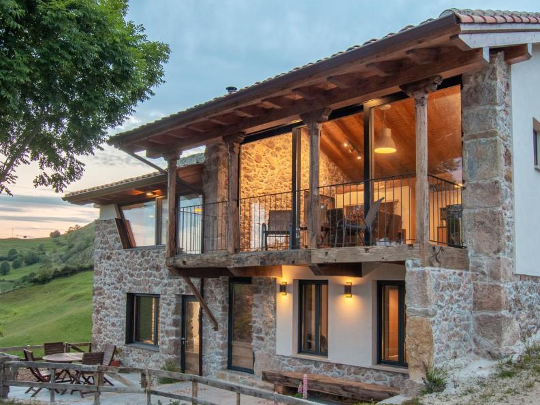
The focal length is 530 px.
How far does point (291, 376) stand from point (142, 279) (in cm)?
608

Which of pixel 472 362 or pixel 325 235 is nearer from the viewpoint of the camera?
pixel 472 362

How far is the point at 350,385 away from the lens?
8.43 metres

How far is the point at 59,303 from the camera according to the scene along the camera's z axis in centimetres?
2847

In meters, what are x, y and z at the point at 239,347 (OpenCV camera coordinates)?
(-0.67, 3.20, 11.74)

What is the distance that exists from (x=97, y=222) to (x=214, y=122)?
7.17 metres

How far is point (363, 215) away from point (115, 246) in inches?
335

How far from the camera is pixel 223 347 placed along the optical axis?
11.9 metres

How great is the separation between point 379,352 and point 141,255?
7509 millimetres

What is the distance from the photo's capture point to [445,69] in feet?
25.0

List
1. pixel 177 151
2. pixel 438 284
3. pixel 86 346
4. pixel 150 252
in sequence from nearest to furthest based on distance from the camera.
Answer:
pixel 438 284 → pixel 177 151 → pixel 150 252 → pixel 86 346

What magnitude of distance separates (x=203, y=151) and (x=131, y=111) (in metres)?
2.31

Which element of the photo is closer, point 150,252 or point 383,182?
point 383,182

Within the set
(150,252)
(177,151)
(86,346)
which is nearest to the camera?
(177,151)

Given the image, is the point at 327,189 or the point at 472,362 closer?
the point at 472,362

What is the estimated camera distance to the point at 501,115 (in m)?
8.37

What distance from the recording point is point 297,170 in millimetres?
10671

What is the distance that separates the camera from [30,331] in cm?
2279

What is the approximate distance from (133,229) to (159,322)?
9.29 feet

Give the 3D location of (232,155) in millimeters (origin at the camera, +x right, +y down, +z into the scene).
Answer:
(-728, -917, 10341)

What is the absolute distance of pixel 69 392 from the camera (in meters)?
11.4

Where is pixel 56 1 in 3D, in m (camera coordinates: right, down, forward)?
(-3.63, -3.43, 9.06)

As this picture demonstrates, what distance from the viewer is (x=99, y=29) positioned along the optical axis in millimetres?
10100
